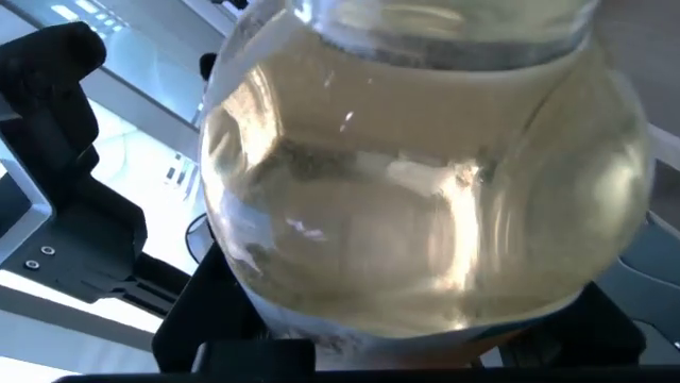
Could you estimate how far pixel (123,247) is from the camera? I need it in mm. About 265 mm.
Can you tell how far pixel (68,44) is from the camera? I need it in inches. About 8.4 in.
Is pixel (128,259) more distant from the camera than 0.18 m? Yes.
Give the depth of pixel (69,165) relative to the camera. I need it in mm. About 224 mm.
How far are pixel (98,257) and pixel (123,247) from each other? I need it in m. About 0.018 m.
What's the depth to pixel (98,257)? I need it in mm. About 255 mm.
